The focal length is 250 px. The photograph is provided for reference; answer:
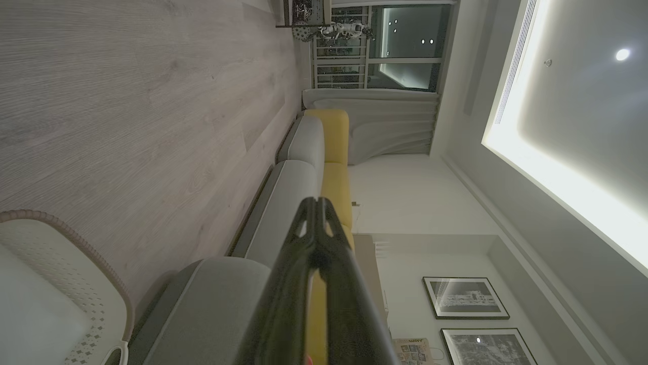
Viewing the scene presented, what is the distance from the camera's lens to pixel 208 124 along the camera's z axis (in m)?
0.975

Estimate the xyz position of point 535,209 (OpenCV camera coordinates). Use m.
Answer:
(2.136, 0.357, 2.404)

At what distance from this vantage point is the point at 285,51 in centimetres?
237.3

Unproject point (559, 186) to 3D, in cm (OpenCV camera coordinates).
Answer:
(217.0, 11.8, 217.0)

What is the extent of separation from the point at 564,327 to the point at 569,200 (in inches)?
39.79

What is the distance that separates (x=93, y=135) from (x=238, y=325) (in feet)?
1.687

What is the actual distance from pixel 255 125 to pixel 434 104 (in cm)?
305.0

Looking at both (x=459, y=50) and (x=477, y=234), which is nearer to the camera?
(x=477, y=234)

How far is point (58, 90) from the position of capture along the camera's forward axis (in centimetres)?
42.5

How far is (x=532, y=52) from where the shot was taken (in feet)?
8.772

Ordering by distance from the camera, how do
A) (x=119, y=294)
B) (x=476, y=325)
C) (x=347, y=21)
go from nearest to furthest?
(x=119, y=294)
(x=476, y=325)
(x=347, y=21)

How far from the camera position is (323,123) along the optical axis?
9.730 feet

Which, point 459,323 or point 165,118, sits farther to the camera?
point 459,323

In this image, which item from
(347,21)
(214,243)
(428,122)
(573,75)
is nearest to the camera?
(214,243)

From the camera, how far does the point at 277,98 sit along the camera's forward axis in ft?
6.913

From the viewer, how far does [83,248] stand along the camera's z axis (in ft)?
1.122

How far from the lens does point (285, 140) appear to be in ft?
7.174

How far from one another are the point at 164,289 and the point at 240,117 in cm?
86.1

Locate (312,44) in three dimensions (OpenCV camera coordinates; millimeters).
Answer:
(-130, -1805, 3452)

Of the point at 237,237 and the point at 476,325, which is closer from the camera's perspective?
the point at 237,237

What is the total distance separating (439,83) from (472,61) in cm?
48.8

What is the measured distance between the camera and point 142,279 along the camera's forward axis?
63.0 cm

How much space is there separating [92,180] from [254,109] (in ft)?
3.630
